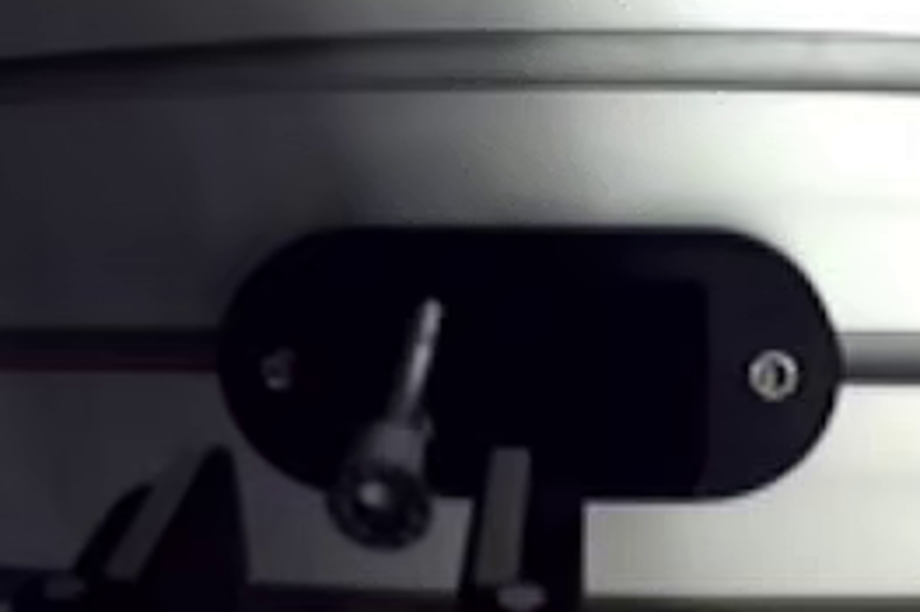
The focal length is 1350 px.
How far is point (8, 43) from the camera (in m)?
0.216
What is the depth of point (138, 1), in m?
0.213
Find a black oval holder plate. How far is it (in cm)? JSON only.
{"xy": [613, 333], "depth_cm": 21.7}
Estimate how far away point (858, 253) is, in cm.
22.0
